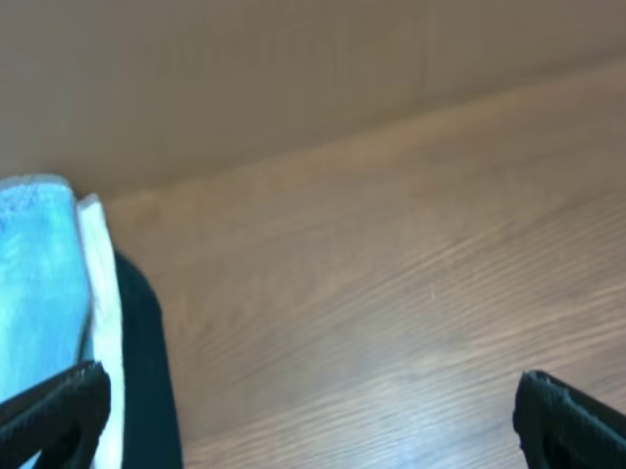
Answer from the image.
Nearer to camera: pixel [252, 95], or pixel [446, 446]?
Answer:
pixel [446, 446]
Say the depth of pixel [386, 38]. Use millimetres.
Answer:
567 mm
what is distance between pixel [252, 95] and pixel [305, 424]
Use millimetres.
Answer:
404 mm
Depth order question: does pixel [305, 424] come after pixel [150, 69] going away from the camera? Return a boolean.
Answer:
false
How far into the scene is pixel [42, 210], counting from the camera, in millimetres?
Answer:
479 mm
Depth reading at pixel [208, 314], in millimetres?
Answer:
444 mm
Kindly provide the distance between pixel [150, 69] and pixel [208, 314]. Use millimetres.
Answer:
288 mm
